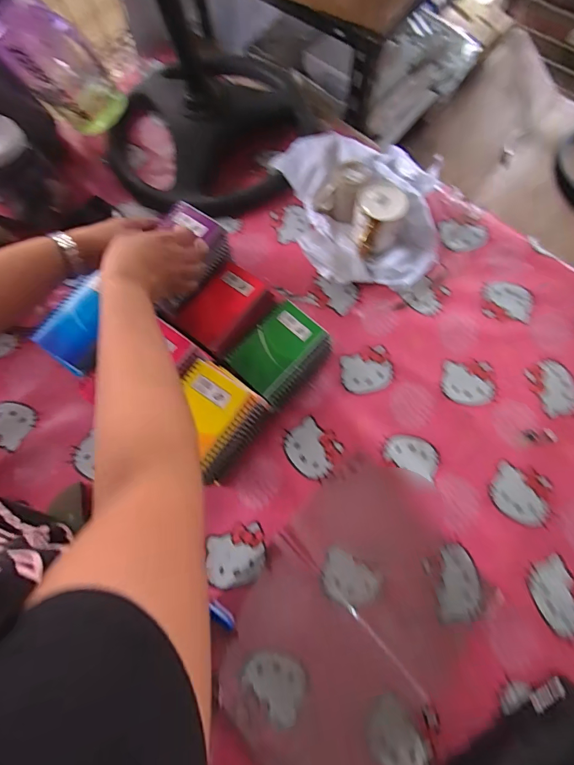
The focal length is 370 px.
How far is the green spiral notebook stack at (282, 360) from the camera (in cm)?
57.2
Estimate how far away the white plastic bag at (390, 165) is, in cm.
65.9
